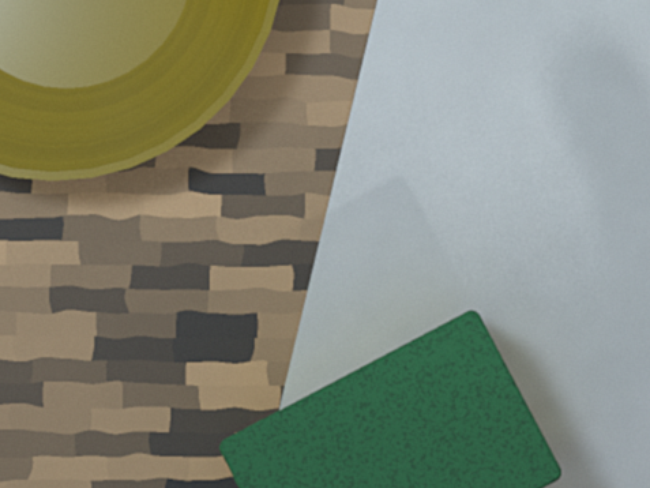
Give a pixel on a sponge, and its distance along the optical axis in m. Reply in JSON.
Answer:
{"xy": [391, 457], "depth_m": 0.566}

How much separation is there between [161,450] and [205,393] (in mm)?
25

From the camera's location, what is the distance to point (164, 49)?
61.2cm

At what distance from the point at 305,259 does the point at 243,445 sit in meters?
0.075

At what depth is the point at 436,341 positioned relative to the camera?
1.859 ft

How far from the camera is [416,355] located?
0.567 m

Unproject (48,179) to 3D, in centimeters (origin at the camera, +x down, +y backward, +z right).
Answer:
(-2.2, -59.5, -9.3)

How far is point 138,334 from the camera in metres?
0.612

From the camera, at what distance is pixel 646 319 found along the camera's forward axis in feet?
1.971

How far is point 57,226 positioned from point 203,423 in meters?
0.085

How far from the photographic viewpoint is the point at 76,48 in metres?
0.615

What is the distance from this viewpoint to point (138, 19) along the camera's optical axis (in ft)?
2.016

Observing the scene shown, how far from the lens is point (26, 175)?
595 mm

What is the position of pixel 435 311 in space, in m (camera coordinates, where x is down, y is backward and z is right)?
(0.023, -0.606, 0.038)
